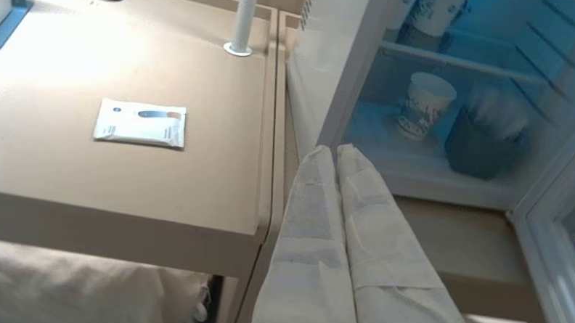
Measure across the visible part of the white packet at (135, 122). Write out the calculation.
Actual size ~ 12.3 cm
Endpoints: (97, 118), (183, 128)
Size in the image = sqrt((183 - 97)**2 + (128 - 118)**2) = 87 px
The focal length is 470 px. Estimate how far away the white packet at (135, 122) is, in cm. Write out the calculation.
Distance = focal length * actual size / size in the image = 470 * 12.3 / 87 = 66.4 cm
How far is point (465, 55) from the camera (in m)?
0.784
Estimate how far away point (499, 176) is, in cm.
75.4
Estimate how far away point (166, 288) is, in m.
0.881
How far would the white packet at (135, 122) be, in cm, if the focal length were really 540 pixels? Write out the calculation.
Distance = focal length * actual size / size in the image = 540 * 12.3 / 87 = 76.3 cm
